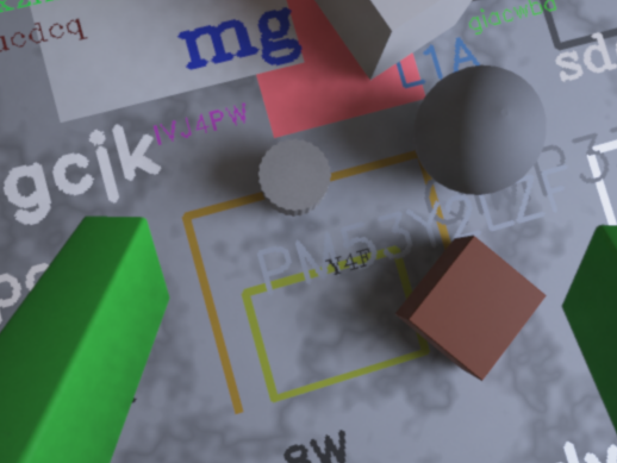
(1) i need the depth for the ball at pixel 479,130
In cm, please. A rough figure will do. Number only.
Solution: 14
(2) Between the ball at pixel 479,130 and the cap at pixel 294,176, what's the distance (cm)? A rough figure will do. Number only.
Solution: 6
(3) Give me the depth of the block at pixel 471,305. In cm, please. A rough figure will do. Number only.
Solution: 15
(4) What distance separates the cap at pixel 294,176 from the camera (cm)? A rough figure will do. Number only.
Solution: 16
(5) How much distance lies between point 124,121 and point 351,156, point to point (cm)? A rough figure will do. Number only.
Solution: 8
